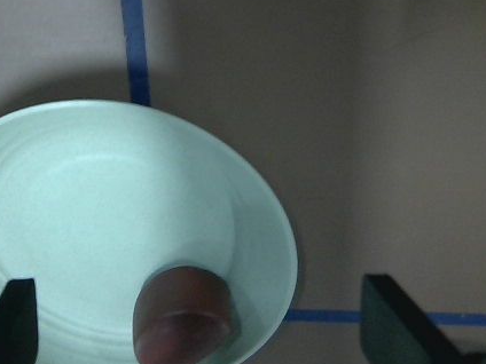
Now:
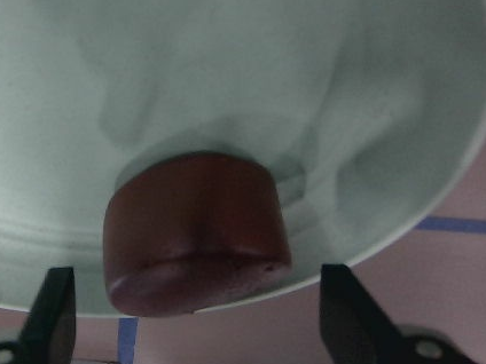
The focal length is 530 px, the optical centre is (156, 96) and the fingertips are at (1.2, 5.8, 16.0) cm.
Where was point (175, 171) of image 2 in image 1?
[171, 272]
